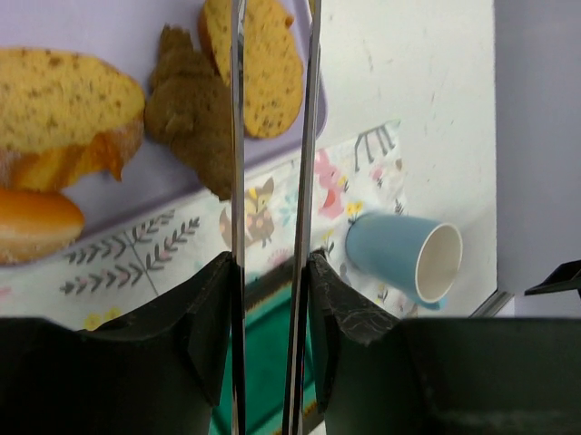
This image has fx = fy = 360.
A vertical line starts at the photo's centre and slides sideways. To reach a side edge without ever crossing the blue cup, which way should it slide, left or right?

left

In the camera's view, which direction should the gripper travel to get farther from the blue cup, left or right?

left

